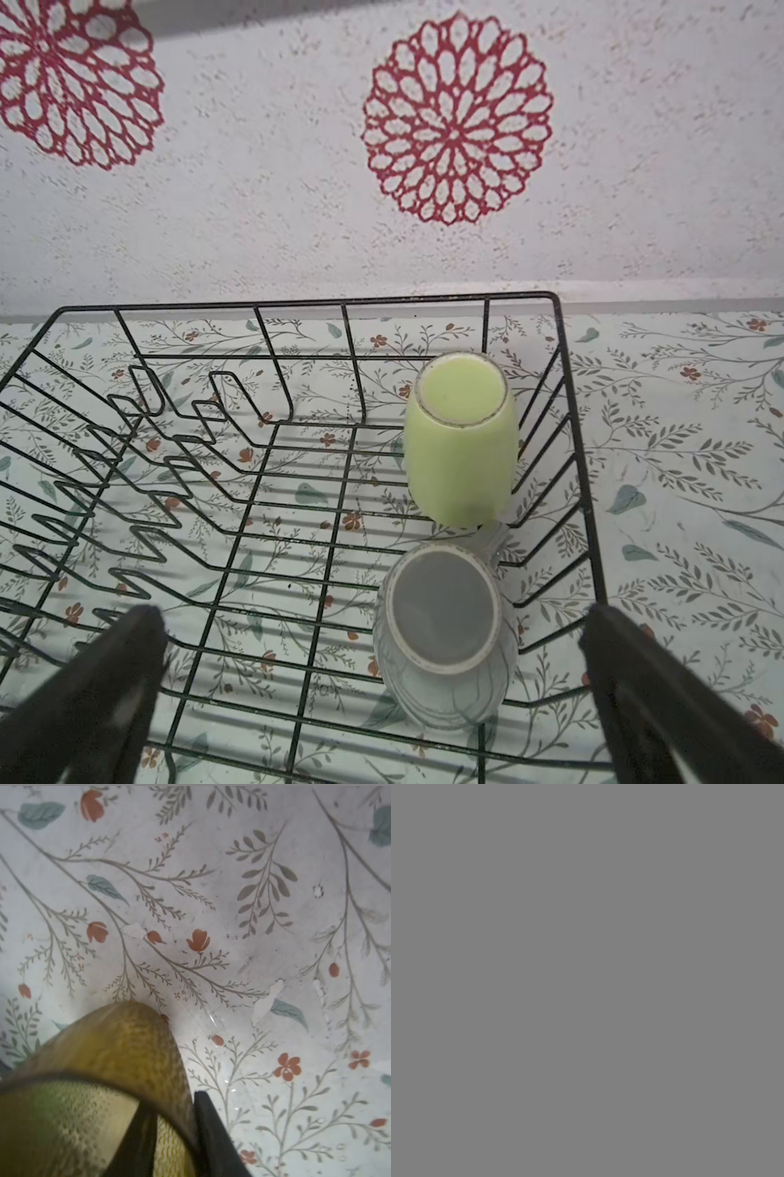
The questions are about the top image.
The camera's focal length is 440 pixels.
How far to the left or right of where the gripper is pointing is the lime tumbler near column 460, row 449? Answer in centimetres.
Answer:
right 5.2
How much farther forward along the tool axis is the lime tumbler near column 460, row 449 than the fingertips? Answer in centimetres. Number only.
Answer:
15.3
